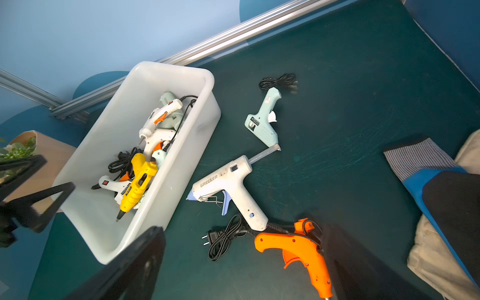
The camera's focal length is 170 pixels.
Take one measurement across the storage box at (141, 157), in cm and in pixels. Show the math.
Actual span ≈ 30.3 cm
Opposite edges: (94, 124), (185, 188)
Span in the image = sqrt((185 - 94)^2 + (188 - 124)^2) = 111 px
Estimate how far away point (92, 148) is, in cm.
45.4
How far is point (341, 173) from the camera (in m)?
0.332
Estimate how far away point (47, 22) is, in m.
0.447
